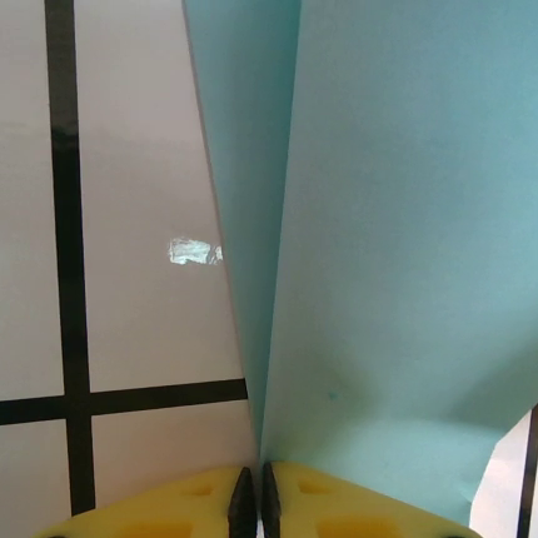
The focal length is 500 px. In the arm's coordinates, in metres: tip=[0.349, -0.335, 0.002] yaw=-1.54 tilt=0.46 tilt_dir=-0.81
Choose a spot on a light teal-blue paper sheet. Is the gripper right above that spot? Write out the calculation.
Light teal-blue paper sheet: pixel (468, 199)
Spot straight below the gripper: (255, 483)
Gap right in the image ≈ 0.041 m
Gap up in the image ≈ 0.053 m
Image right, in the arm's axes = (cos(yaw), sin(yaw)) = (cos(-1.54), sin(-1.54)) = (0.031, -1.000)
Image up, in the arm's axes = (-sin(yaw), cos(yaw)) = (1.000, 0.031)
Move = gap right * image right + gap up * image up = 0.041 * (0.031, -1.000) + 0.053 * (1.000, 0.031) = (0.054, -0.039) m
New position = tip + move = (0.349, -0.335) + (0.054, -0.039) = (0.403, -0.374) m
Length of the move = sqrt(0.054^2 + (-0.039)^2) = 0.067 m
Lined up (within 0.02 m)? 0.067 >= 0.02, so no
